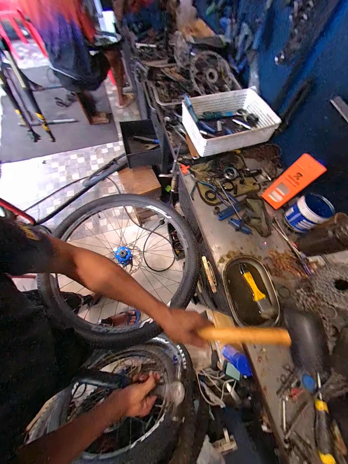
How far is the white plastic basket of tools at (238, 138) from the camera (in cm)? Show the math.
Edge pixels: (186, 132), (274, 112)
Real size ~ 38.5 cm
Size in the image = sqrt((274 - 186)**2 + (132 - 112)**2) = 90 px
Focal length ~ 160 px
Depth = focal length * real size / size in the image = 160 * 38.5 / 90 = 68.4 cm
